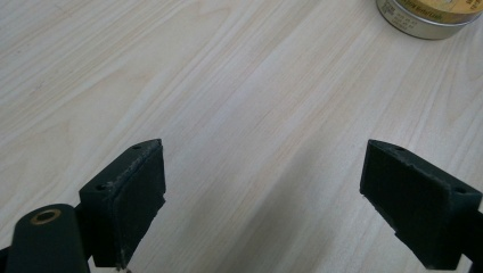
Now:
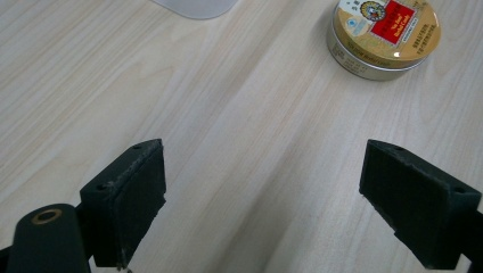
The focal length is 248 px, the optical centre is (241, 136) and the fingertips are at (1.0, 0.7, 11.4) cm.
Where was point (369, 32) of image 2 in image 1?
out of view
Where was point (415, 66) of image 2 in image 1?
[467, 23]
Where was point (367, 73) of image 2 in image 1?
[416, 29]
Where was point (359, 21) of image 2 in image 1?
out of view
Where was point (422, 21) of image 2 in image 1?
out of view
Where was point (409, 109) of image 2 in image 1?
[453, 76]
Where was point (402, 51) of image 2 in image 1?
[456, 5]
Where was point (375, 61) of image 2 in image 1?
[427, 14]
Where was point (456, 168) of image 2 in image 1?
out of view
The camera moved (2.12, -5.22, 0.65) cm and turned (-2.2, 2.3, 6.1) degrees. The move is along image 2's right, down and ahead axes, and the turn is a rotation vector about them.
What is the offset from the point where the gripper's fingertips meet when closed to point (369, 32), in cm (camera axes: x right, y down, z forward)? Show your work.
Same point in image 1: out of view, so can't triangulate
Estimated depth ≈ 16.1 cm
Right of the camera ≈ 8.4 cm
Down from the camera ≈ -6.9 cm
From the fingertips = (right, down, depth) - fingertips = (8.4, -6.9, 16.1) - (1.0, 0.7, 11.4) = (7.4, -7.6, 4.7) cm
Would the fingertips close on that exact spot? no
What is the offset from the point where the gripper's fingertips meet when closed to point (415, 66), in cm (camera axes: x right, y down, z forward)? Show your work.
Same point in image 1: (467, 23)
Lens distortion: small
Corrected for the turn = (467, 23) rotated by (2.2, -2.3, -6.1) degrees = (440, -7)
Shift in y = -7 - 66 = -73 px
Pixels from centre = -7 - 136 = -143 px
Depth = (focal length × move down - pixels from centre × move ahead) / shift = (248 × (-5.22) - (-143) × 0.65) / (-73) = (-1294.56 - (-92.95)) / (-73) = -1201.61 / (-73) = 16.5 cm
Right of the camera = (x - centre x) × depth / focal length = (415 - 241) × 16.5 / 248 = 11.6 cm
Down from the camera = (y - centre y) × depth / focal length = (66 - 136) × 16.5 / 248 = -4.7 cm
From the fingertips = (right, down, depth) - fingertips = (11.6, -4.7, 16.5) - (1.0, 0.7, 11.4) = (10.6, -5.4, 5.1) cm
Would the fingertips close on that exact spot? no
